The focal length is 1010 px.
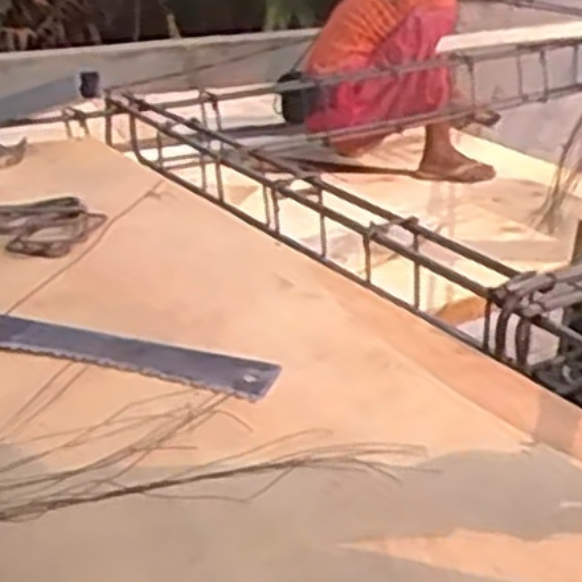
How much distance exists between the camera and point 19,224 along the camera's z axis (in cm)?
106.0

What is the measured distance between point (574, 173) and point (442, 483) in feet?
5.550

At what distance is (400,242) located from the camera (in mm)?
1030

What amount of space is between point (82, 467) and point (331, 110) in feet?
6.679

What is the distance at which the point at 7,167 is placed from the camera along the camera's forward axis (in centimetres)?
127.1

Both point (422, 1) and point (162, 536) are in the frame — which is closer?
point (162, 536)

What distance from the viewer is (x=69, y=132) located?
1.446m

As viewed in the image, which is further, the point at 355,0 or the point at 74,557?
the point at 355,0

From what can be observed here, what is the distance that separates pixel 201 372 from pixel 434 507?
9.09 inches

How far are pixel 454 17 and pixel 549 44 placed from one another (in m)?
0.872

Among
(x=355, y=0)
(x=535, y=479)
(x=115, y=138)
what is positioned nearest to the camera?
(x=535, y=479)

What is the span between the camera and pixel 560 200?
7.463 ft

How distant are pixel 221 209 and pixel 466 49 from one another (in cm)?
90.0

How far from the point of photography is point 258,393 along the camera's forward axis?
78.5 cm

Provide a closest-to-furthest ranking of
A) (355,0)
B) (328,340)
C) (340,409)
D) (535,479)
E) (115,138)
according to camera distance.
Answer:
1. (535,479)
2. (340,409)
3. (328,340)
4. (115,138)
5. (355,0)

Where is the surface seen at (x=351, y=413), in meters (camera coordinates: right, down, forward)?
(0.046, 0.093, 0.768)

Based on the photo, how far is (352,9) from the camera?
2672 millimetres

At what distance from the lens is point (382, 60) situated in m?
2.627

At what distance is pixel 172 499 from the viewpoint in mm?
643

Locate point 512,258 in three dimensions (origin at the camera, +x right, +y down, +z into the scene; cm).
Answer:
(53.2, -7.8, 241.5)

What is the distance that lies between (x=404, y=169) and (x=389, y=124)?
17.8 cm

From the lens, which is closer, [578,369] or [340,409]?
[340,409]

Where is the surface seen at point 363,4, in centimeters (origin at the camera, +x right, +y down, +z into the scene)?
(19.1, -75.2, 268.4)
